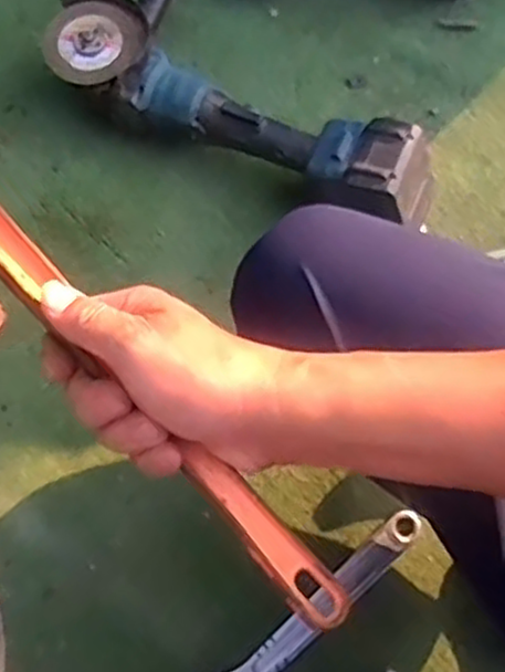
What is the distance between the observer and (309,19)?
0.876 metres

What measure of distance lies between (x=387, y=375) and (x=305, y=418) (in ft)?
0.140

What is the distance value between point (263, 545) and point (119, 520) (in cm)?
33.7

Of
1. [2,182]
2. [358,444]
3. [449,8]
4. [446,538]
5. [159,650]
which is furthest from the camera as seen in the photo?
[449,8]

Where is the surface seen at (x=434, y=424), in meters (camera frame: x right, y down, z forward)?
(0.081, 0.039, 0.372)

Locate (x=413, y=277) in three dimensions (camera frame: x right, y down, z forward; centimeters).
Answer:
(10.5, -3.8, 54.3)

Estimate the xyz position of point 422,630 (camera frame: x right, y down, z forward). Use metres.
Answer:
(0.150, 0.261, 0.747)

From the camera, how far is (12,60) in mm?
817

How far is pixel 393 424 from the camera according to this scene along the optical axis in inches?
14.81

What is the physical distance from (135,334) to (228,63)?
55.1 centimetres

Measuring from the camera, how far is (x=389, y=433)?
37.8cm

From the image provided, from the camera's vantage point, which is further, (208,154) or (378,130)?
(208,154)

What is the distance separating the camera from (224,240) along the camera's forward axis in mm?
795

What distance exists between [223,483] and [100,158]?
47.7 centimetres

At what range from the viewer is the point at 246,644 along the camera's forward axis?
0.709m

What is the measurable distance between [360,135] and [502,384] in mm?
413

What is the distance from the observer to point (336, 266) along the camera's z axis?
21.82 inches

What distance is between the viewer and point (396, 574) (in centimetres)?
75.4

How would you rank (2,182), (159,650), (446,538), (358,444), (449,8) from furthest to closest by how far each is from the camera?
(449,8)
(2,182)
(159,650)
(446,538)
(358,444)

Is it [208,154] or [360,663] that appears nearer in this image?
[360,663]

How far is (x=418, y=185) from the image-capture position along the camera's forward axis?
747mm

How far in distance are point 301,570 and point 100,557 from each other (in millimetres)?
347
